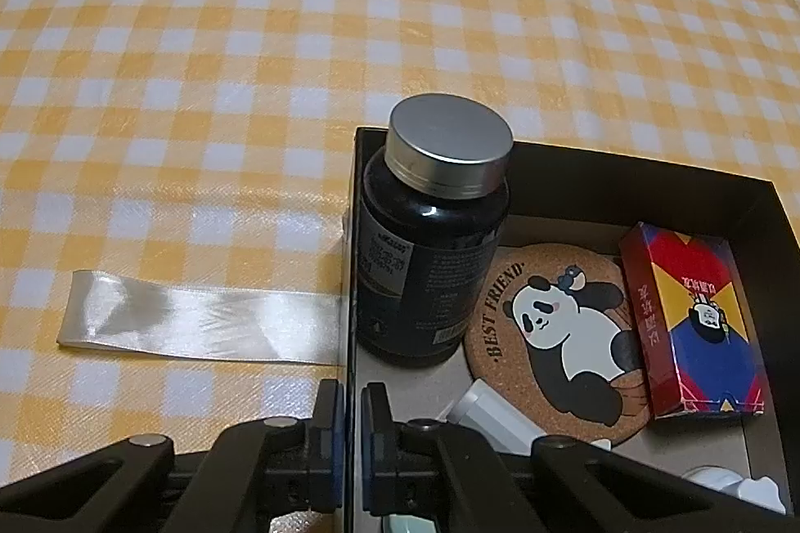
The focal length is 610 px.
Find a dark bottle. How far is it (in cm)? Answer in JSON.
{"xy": [435, 197], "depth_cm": 19.1}
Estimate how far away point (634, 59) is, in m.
0.358
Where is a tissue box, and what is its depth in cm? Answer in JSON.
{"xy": [698, 356], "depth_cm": 22.9}
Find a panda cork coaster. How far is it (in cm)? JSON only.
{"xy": [553, 341], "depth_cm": 25.1}
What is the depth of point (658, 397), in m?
0.230
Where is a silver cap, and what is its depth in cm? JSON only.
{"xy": [448, 145], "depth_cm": 18.5}
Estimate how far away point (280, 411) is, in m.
0.232
